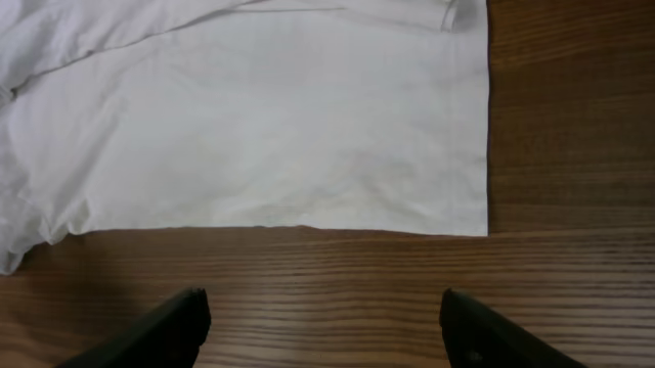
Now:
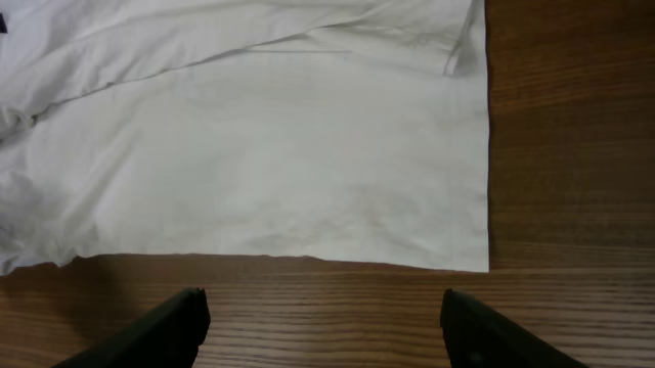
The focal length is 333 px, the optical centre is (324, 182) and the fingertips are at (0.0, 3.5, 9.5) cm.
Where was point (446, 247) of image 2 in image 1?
[445, 212]
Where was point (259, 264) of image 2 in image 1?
[253, 235]
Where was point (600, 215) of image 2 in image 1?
[602, 174]
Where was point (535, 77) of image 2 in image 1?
[539, 29]
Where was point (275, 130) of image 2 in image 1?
[267, 96]
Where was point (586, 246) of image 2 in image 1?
[588, 207]
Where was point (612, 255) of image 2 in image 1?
[613, 215]
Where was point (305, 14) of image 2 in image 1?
out of view
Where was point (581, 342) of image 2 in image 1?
[580, 304]
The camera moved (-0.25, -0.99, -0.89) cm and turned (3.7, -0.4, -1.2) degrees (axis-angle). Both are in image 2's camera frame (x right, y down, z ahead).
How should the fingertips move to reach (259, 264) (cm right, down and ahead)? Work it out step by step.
Match in image 1: (253, 235)
Lens distortion: small
With the camera's turn undone = (253, 235) rotated by (-3.7, 0.4, 1.2) degrees = (253, 256)
Shift in y = 256 − 264 = -8 px, too small to triangulate
Depth by eye ≈ 31.6 cm
Right of the camera = (x − centre x) × depth / focal length = (259 − 324) × 31.6 / 333 = -6.2 cm
Down from the camera = (y − centre y) × depth / focal length = (264 − 182) × 31.6 / 333 = 7.8 cm
From the fingertips = (right, down, depth) − fingertips = (-6.2, 7.8, 31.6) − (0.0, 3.5, 9.5) = (-6.2, 4.3, 22.1) cm
Between the fingers? no
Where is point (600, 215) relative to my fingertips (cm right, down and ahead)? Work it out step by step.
Match in image 1: (602, 174)
Lens distortion: small
With the camera's turn undone = (602, 174) rotated by (-3.7, 0.4, 1.2) degrees = (606, 201)
Shift in y = 201 − 215 = -14 px
Pixels from centre = 201 − 182 = 19 px
Depth = (focal length × move down − pixels from centre × move ahead) / shift = (333 × (-0.99) − 19 × (-0.89)) / (-14) = (-329.67 − (-16.91)) / (-14) = -312.76 / (-14) = 22.3 cm
Right of the camera ≈ 18.7 cm
Down from the camera ≈ 2.2 cm
From the fingertips = (right, down, depth) − fingertips = (18.7, 2.2, 22.3) − (0.0, 3.5, 9.5) = (18.7, -1.3, 12.8) cm
Between the fingers? no
